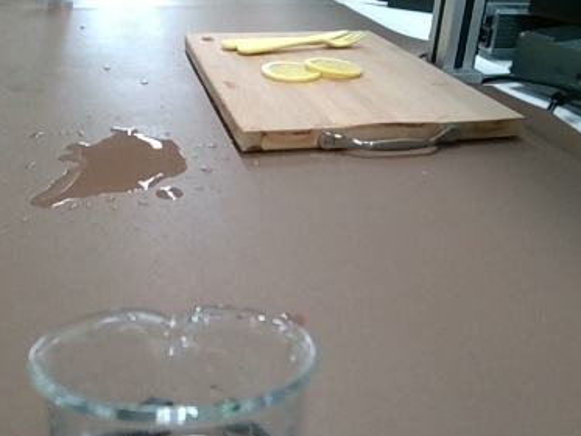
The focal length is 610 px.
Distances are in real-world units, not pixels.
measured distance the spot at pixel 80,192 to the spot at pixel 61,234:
5.3 cm
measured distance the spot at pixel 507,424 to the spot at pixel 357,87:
37.5 cm
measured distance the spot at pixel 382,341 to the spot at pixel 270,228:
10.9 cm
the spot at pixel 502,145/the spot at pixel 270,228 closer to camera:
The spot at pixel 270,228
